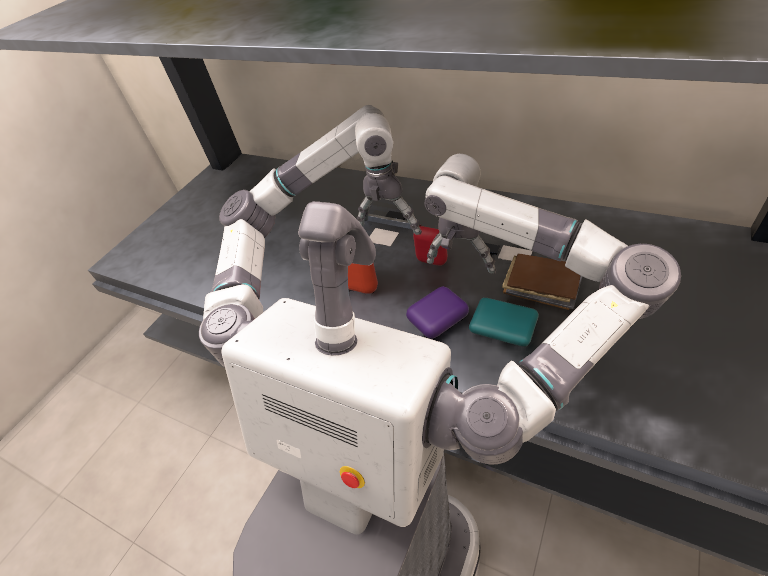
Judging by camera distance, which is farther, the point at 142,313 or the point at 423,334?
the point at 142,313

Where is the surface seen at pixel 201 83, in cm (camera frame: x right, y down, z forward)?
(-70.9, -79.5, 180.5)

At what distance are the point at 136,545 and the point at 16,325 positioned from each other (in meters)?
1.13

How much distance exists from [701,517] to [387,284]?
1031 mm

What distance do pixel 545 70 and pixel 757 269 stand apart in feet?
3.20

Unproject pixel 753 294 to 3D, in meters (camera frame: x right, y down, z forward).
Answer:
(0.945, 0.017, 1.188)

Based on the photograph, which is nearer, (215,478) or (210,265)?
(210,265)

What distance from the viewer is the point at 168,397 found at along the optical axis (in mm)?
2160

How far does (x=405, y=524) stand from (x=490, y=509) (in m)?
1.01

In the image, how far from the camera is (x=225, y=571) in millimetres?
1623

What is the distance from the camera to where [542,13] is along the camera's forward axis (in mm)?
782

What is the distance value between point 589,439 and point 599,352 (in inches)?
16.58

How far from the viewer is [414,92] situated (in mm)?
1590

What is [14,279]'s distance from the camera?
2.03 metres

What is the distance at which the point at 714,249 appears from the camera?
1.31 meters

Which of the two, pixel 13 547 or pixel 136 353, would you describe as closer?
pixel 13 547

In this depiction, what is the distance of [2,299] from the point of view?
2.01 meters

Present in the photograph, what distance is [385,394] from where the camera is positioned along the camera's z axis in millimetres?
657

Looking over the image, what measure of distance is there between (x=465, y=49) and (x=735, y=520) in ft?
4.33

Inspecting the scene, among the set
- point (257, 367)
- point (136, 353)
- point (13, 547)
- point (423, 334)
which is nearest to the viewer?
point (257, 367)

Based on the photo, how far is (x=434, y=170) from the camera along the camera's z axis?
70.48 inches

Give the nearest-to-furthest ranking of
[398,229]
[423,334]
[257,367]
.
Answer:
[257,367], [423,334], [398,229]

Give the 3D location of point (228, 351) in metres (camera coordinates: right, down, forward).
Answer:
(-0.252, 0.103, 0.754)
